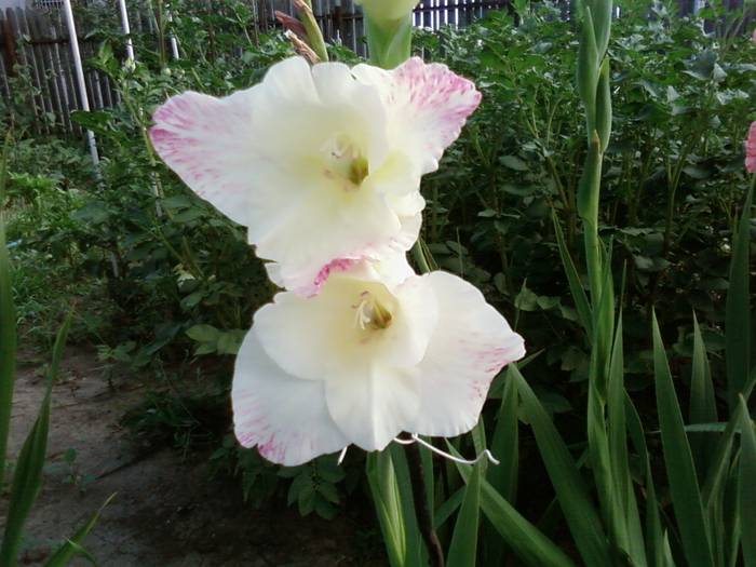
What distance separates the white gladiolus flower at [319, 158] from the camera?
(1) 703 mm
(2) 367 mm
2
which one is more distant the green leaf at [622, 459] or the pink-edged petal at [461, 358]
(1) the pink-edged petal
(2) the green leaf
2
Estimate the real-world distance between the green leaf at [622, 459] and the green sepal at [588, 69].
(1) 185 mm
(2) 86 mm
1
